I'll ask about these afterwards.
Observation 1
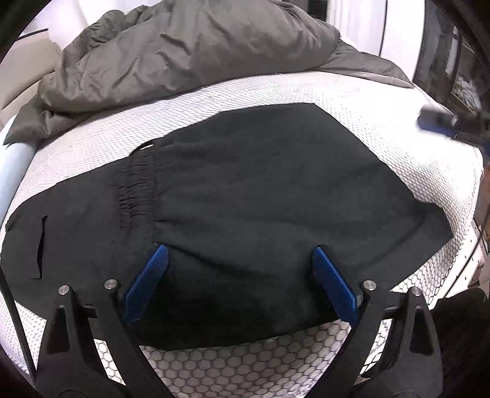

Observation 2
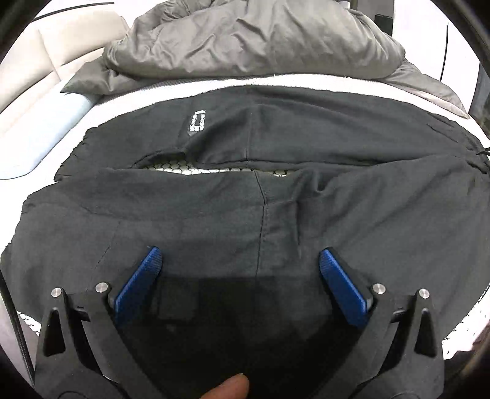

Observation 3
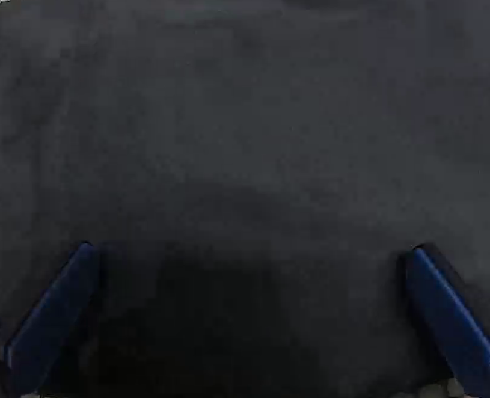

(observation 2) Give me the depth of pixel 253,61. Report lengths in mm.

about 412 mm

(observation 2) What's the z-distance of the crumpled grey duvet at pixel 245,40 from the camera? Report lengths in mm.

about 387 mm

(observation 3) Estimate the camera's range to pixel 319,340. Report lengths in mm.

about 138 mm

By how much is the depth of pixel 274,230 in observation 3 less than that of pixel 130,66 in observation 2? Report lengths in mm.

288 mm

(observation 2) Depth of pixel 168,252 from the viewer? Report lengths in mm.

about 121 mm

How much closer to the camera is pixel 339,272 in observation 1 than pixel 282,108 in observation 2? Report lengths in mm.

168 mm

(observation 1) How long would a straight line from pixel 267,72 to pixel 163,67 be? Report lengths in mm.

about 283 mm

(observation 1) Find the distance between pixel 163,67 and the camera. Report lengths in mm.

about 378 mm

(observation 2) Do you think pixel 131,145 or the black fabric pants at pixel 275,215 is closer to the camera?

the black fabric pants at pixel 275,215

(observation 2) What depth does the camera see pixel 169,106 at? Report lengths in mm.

about 284 mm

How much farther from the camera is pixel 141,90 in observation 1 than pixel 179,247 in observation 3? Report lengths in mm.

240 mm

